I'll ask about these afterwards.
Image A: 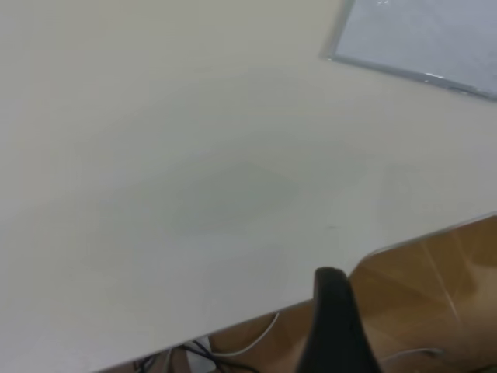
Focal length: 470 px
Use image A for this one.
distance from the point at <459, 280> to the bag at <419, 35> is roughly 81.4 centimetres
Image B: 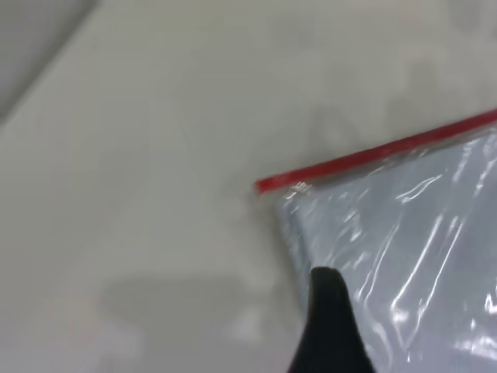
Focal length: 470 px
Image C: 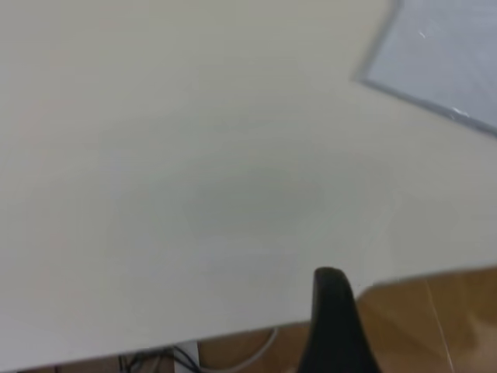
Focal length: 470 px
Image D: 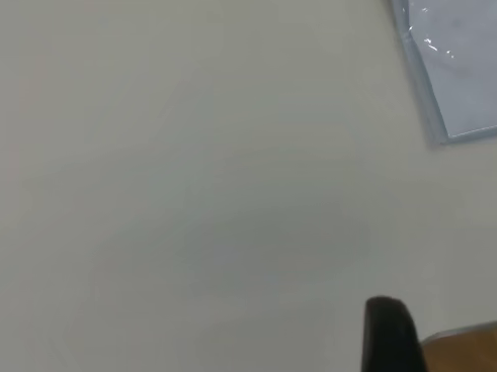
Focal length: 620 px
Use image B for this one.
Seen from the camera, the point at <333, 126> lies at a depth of 38.1 centimetres.
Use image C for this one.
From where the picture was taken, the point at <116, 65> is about 56.8 centimetres away.
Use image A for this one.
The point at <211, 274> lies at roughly 46.3 centimetres from the camera.
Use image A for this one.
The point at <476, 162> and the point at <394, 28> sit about 17.8 centimetres from each other.
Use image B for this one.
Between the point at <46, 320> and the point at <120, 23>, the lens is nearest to the point at <46, 320>.
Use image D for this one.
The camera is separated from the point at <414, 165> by 51.1 centimetres.
